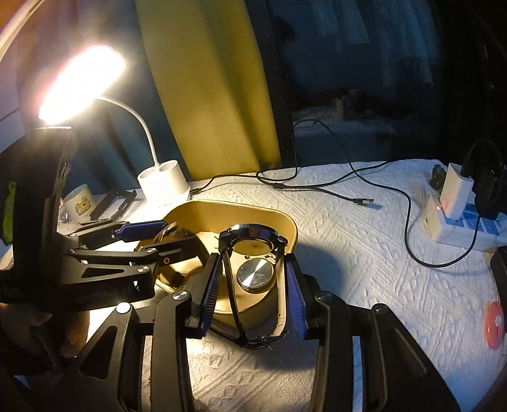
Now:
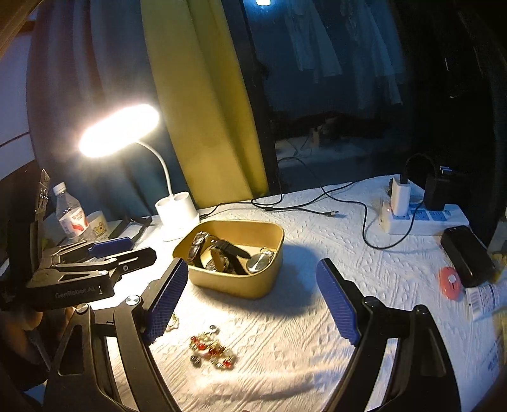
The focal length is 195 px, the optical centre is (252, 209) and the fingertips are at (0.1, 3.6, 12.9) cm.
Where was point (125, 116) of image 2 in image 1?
[88, 61]
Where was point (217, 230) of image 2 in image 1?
[204, 214]
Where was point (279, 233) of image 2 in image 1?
[290, 226]
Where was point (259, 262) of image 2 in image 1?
[257, 273]
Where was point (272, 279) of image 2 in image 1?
[274, 302]
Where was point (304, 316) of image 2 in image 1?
[311, 369]
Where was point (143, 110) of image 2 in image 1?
[105, 55]
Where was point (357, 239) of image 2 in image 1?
[398, 245]
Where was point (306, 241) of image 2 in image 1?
[328, 241]
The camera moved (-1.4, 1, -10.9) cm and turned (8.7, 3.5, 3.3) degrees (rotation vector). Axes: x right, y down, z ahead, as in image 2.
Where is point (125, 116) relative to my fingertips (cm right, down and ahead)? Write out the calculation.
Same point in image 1: (88, 61)
Lens distortion: too large to triangulate
Depth ~ 21.6 cm
Right of the camera ~ -18.5 cm
Down from the camera ~ -13.7 cm
Offset = (right, down, depth) - fingertips = (-18.5, -13.7, 21.6) - (0.1, 3.6, 12.9) = (-18.6, -17.3, 8.7) cm
Would closing now pinch that exact spot? no
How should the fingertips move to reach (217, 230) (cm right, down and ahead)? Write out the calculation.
Same point in image 1: (204, 214)
Lens distortion: small
Without the rotation = (204, 214) rotated by (-8.7, -3.5, -3.3) degrees = (191, 248)
Disparity in x = 191 - 217 = -26 px
Pixels from centre = 191 - 252 = -61 px
Depth = (focal length * move right - pixels from centre * move ahead) / disparity = (195 * (-1.4) - (-61) * (-10.9)) / (-26) = (-273 - 664.9) / (-26) = -937.9 / (-26) = 36.1 cm
Right of the camera ~ -6.7 cm
Down from the camera ~ 4.0 cm
Offset = (right, down, depth) - fingertips = (-6.7, 4.0, 36.1) - (0.1, 3.6, 12.9) = (-6.8, 0.4, 23.2) cm
Would closing now pinch that exact spot? no
